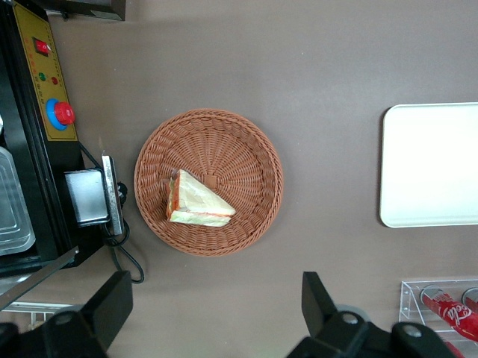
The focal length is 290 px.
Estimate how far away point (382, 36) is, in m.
0.583
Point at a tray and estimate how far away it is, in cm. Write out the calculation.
Position in the image: (429, 164)
Edges: (428, 104), (428, 226)
Size in the image = 226 - 104 = 122 px
True size ≈ 26.4 cm
Distance = focal length · true size / size in the image = 290 · 26.4 / 122 = 62.8 cm
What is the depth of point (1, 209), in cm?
51.1
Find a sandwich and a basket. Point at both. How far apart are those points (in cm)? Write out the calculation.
Sandwich: pixel (196, 201), depth ≈ 53.0 cm
Basket: pixel (247, 146), depth ≈ 59.3 cm
Difference across the image ≈ 14.5 cm
Depth difference = 59.3 - 53.0 = 6.3 cm
Distance = √(difference across the image² + depth difference²) = √(14.5² + 6.3²) = 15.8 cm
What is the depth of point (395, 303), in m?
0.672
